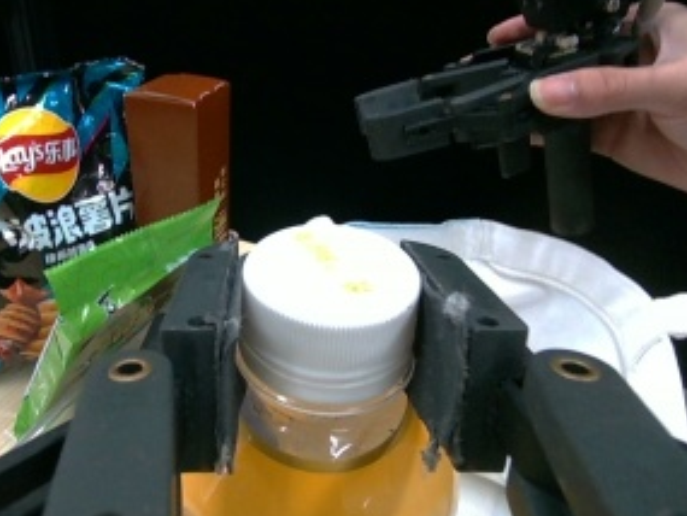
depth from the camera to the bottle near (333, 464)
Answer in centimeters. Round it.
Approx. 8 centimeters.
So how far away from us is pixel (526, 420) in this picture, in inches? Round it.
Approx. 3 inches.
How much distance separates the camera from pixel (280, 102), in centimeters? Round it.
Approx. 111 centimeters.
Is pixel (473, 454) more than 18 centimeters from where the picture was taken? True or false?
False.
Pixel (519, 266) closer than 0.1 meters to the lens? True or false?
False.
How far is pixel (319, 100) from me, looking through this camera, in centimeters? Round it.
Approx. 108 centimeters.
